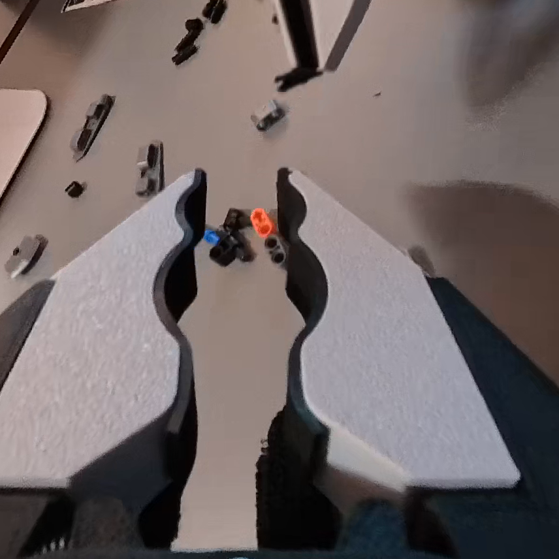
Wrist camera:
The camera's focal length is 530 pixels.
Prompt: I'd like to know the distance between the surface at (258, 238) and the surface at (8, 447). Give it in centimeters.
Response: 17.4 cm

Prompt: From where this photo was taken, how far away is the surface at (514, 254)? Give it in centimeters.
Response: 18.1 cm

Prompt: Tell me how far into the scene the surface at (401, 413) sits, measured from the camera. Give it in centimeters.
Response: 7.4 cm

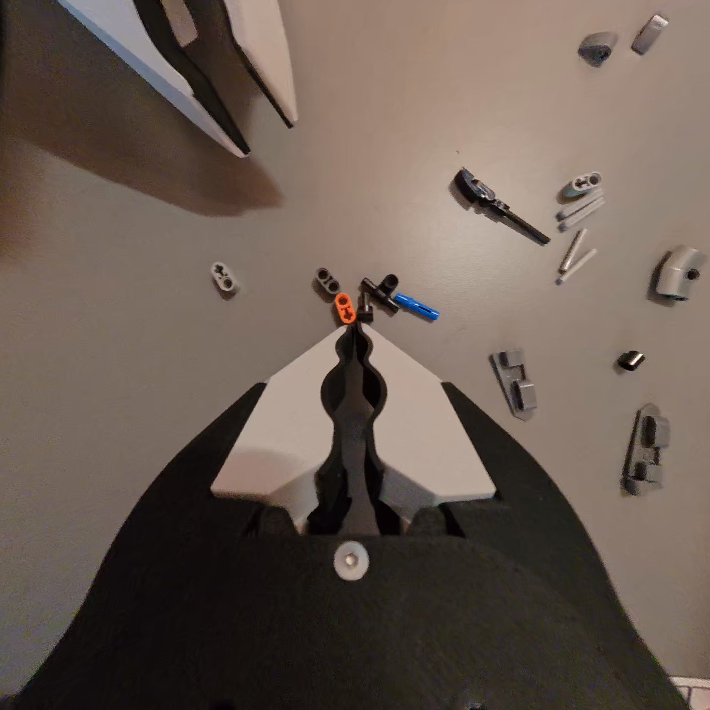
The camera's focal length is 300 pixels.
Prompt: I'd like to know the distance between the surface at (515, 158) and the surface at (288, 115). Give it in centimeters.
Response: 11.8 cm

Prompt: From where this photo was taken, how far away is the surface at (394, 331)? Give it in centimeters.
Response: 15.7 cm

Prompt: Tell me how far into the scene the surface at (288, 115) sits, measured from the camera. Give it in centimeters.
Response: 11.7 cm

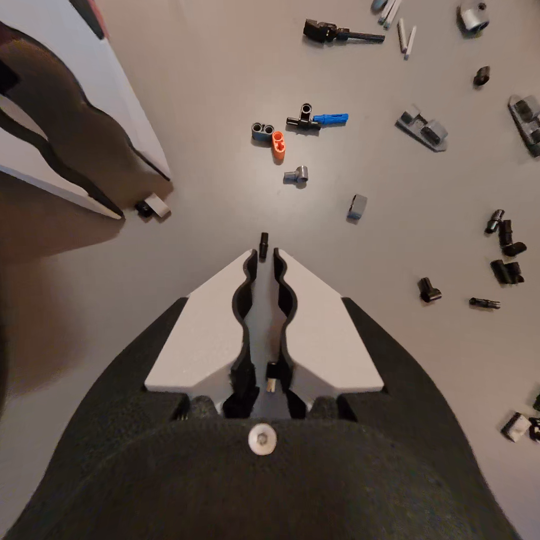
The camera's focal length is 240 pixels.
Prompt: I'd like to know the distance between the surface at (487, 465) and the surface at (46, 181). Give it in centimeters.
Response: 29.3 cm

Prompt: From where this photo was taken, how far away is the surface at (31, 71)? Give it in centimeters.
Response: 16.7 cm

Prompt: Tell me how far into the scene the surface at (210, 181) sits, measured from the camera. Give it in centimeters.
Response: 16.2 cm

